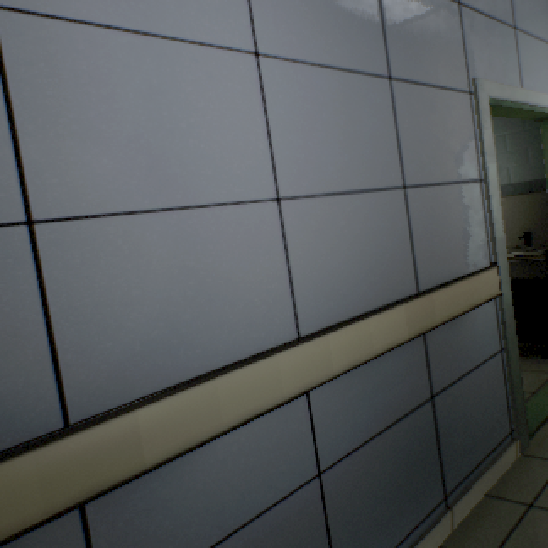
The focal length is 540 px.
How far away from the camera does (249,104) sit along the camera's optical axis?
1765 mm

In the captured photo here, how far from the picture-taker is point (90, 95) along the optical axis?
1.39 metres

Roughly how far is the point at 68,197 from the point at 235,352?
0.67 m

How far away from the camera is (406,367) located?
2.35 m

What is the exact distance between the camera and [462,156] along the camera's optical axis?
9.24 ft

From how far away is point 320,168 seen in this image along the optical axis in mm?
1999

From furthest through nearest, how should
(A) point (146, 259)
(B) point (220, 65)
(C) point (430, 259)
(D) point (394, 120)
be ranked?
(C) point (430, 259)
(D) point (394, 120)
(B) point (220, 65)
(A) point (146, 259)

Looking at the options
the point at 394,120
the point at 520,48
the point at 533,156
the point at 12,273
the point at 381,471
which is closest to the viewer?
the point at 12,273

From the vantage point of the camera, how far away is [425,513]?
2.40 m

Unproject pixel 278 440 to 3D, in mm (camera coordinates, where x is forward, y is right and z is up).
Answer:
(1796, 20, -544)

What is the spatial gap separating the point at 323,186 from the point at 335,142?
20cm

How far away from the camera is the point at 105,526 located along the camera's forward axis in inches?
54.4

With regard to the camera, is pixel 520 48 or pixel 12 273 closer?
pixel 12 273

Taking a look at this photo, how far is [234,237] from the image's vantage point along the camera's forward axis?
170cm

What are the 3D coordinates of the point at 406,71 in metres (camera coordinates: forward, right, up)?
(2.46, 0.62, 0.94)

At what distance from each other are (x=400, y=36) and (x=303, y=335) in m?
1.49

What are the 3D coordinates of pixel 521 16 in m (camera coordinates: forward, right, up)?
(3.53, 1.70, 1.76)

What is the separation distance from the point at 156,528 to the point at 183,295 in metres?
0.62

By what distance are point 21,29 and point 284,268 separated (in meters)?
1.00

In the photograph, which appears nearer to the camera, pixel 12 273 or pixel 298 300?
pixel 12 273

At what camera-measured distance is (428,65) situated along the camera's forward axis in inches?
102

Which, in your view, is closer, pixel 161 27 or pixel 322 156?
pixel 161 27

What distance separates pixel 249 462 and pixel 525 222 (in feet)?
14.6
